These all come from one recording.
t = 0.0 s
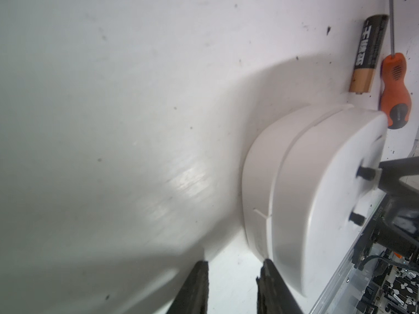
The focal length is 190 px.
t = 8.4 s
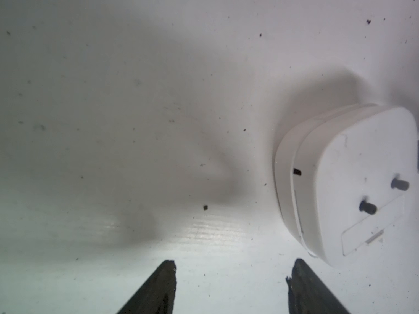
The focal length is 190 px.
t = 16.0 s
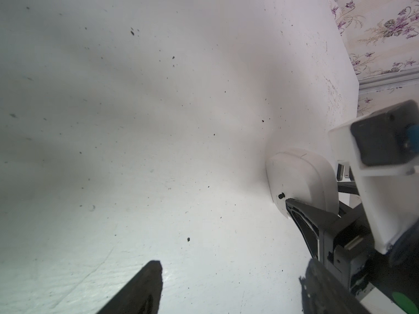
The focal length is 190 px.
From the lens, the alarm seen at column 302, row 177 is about 19.7 cm away.
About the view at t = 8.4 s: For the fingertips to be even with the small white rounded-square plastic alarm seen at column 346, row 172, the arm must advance 2.6 cm.
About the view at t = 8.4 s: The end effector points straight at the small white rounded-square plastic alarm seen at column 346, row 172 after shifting 6.1 cm to the right and 3.8 cm up.
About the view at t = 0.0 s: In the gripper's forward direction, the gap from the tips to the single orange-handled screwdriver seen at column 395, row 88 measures 14.0 cm.
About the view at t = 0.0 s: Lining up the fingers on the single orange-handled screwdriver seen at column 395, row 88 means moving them 16.4 cm to the right and 6.6 cm up.
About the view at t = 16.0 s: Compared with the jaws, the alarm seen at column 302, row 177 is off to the right.
